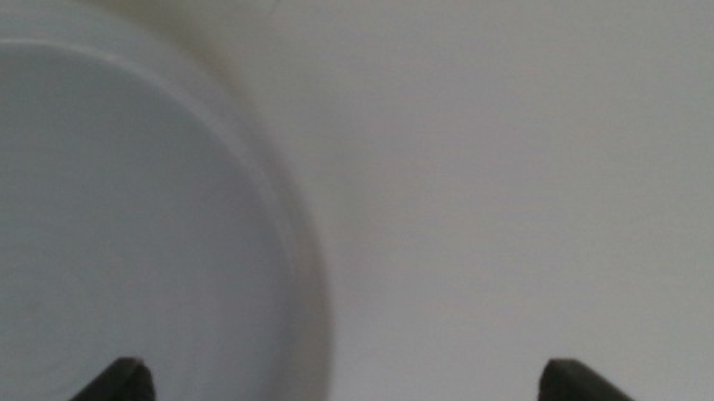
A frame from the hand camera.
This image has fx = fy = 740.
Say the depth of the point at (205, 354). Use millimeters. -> approximately 205 mm
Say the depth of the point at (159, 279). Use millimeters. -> approximately 201 mm
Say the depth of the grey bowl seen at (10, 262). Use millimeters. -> approximately 199 mm
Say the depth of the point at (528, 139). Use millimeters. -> approximately 205 mm
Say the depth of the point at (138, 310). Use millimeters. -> approximately 201 mm
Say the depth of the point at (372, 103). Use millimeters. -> approximately 203 mm
